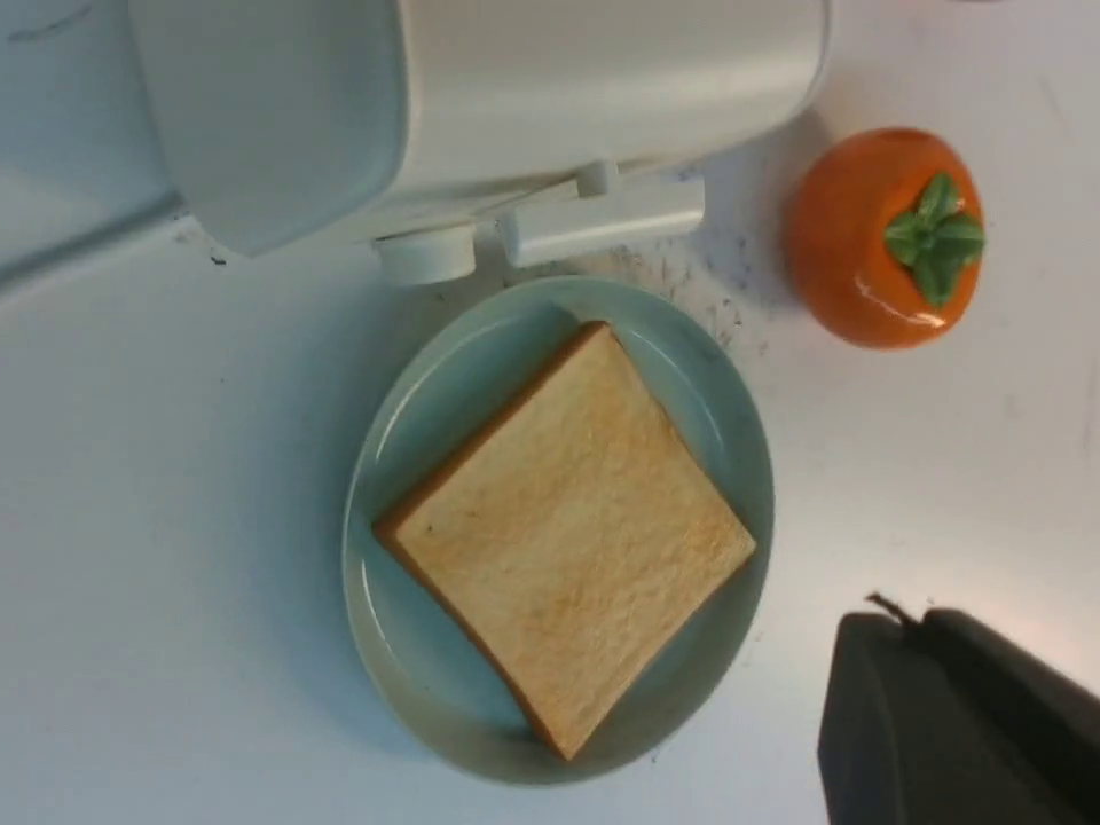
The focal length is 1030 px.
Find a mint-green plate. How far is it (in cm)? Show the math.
Location: (435, 680)
Opposite edges: (507, 781), (607, 282)
Size in the image = sqrt((607 - 507)^2 + (781 - 282)^2) = 509 px
Actual size ≈ 19.0 cm
Depth = focal length * actual size / size in the image = 1030 * 19.0 / 509 = 38.4 cm
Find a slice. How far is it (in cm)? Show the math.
Location: (568, 534)
Opposite edges: (473, 641), (683, 444)
Size in the image = sqrt((683 - 473)^2 + (641 - 444)^2) = 288 px
Actual size ≈ 11.0 cm
Depth = focal length * actual size / size in the image = 1030 * 11.0 / 288 = 39.3 cm
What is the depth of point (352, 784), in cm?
37.4
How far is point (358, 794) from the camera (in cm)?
37.5
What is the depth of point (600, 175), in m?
0.234
